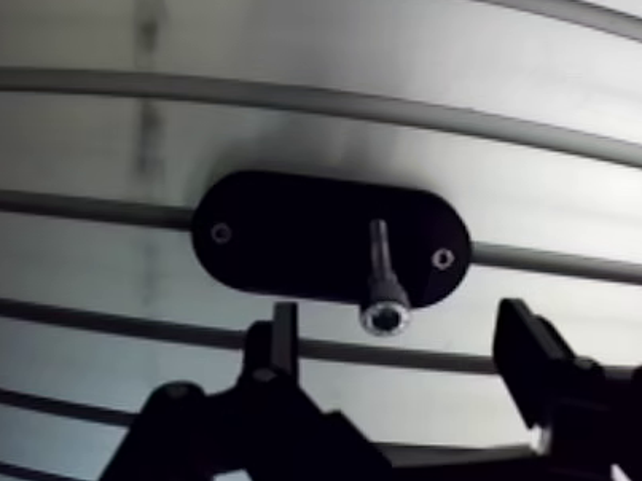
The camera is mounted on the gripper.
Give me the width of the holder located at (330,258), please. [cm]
About 4.6 centimetres.

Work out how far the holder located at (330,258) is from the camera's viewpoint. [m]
It's 0.218 metres away.

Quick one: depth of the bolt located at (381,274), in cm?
Approximately 19.3 centimetres.

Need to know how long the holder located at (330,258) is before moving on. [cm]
It measures roughly 10.1 centimetres.

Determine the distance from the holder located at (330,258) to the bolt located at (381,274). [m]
About 0.030 metres apart.

